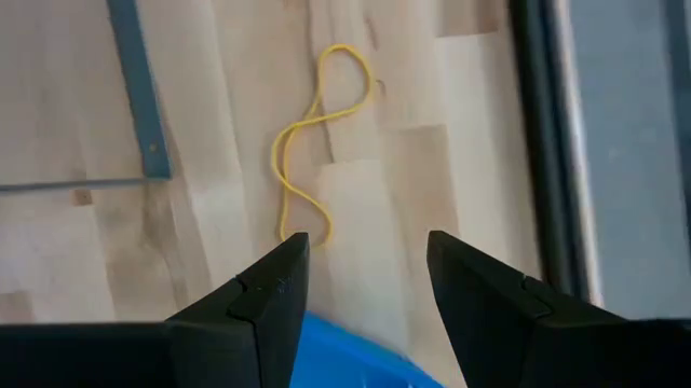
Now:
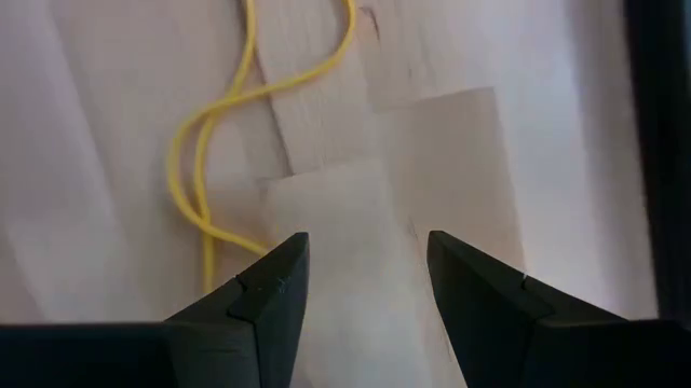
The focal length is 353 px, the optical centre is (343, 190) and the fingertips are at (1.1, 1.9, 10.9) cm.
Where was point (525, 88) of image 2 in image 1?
[463, 127]
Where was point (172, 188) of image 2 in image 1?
[272, 163]
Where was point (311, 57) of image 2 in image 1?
[348, 103]
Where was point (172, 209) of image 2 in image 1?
[271, 173]
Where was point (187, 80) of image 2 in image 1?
[285, 110]
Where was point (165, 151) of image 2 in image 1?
[271, 144]
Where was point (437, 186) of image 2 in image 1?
[411, 177]
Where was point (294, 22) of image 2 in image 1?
[341, 84]
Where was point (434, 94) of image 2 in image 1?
[414, 126]
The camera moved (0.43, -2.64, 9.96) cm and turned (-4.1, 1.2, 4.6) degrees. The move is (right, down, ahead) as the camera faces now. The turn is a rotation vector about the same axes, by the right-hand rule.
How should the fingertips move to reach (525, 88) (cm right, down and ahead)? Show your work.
Same point in image 1: (463, 127)
Lens distortion: small
With the camera's turn undone = (463, 127) rotated by (4.1, -1.2, -4.6) degrees = (450, 92)
Disparity in x = 450 - 525 = -75 px
Pixels from centre = 450 - 343 = 107 px
Depth = (focal length × move right - pixels from centre × move ahead) / disparity = (353 × 0.43 - 107 × 9.96) / (-75) = (151.79 - 1065.72) / (-75) = -913.93 / (-75) = 12.2 cm
Right of the camera = (x - centre x) × depth / focal length = (525 - 343) × 12.2 / 353 = 6.3 cm
Down from the camera = (y - centre y) × depth / focal length = (88 - 190) × 12.2 / 353 = -3.5 cm
From the fingertips = (right, down, depth) - fingertips = (6.3, -3.5, 12.2) - (1.1, 1.9, 10.9) = (5.2, -5.4, 1.3) cm
Between the fingers? no
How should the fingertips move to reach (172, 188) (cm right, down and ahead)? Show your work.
Same point in image 1: (272, 163)
Lens distortion: small
With the camera's turn undone = (272, 163) rotated by (4.1, -1.2, -4.6) degrees = (261, 143)
Disparity in x = 261 - 172 = 89 px
Pixels from centre = 261 - 343 = -82 px
Depth = (focal length × move right - pixels from centre × move ahead) / disparity = (353 × 0.43 - (-82) × 9.96) / 89 = (151.79 - (-816.72)) / 89 = 968.51 / 89 = 10.9 cm
Right of the camera = (x - centre x) × depth / focal length = (172 - 343) × 10.9 / 353 = -5.3 cm
Down from the camera = (y - centre y) × depth / focal length = (188 - 190) × 10.9 / 353 = -0.1 cm
From the fingertips = (right, down, depth) - fingertips = (-5.3, -0.1, 10.9) - (1.1, 1.9, 10.9) = (-6.4, -2.0, 0.0) cm
Between the fingers? no
